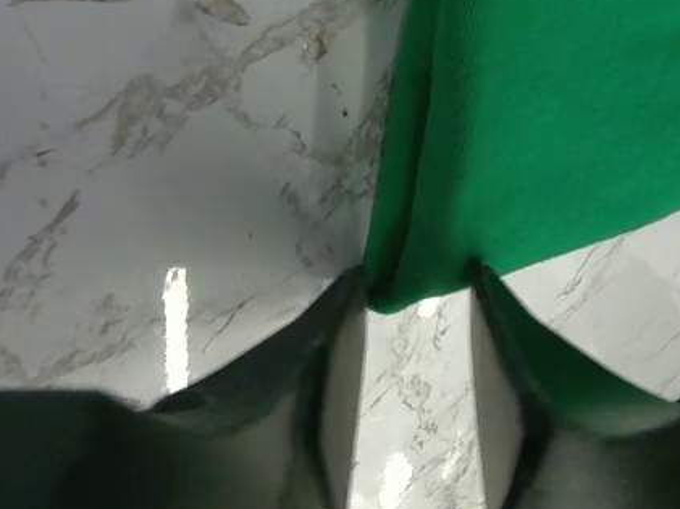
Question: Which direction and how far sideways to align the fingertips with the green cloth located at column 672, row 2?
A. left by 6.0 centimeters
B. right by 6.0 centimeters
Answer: B.

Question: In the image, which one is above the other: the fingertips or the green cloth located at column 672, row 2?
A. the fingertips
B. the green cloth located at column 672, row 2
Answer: B.

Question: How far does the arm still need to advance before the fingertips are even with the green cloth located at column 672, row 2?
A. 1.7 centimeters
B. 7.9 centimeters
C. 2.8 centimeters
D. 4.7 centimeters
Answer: D.

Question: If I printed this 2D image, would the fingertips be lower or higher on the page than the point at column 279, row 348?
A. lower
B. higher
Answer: B.

